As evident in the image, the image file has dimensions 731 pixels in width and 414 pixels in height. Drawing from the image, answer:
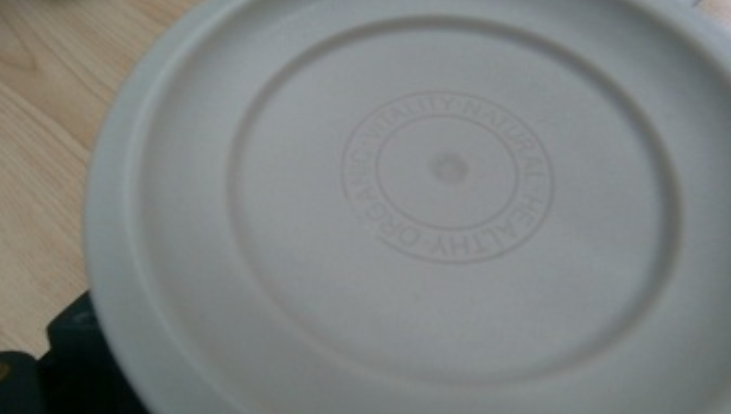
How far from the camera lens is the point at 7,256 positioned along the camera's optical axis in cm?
15.9

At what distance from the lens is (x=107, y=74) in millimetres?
204

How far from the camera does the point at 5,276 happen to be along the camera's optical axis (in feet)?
0.509

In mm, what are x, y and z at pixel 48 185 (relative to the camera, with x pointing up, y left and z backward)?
(8, 116, -174)

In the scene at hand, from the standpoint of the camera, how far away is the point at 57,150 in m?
0.183

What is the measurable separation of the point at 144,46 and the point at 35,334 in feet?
0.430

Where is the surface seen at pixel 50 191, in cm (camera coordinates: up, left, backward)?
(0.5, 11.5, -17.3)

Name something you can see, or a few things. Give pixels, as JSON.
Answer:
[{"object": "round grey lid", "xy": [456, 209]}]

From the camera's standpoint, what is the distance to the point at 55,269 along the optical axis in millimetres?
156

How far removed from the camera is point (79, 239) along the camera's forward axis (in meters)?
0.162

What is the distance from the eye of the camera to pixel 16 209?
169 mm

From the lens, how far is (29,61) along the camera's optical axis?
209 mm
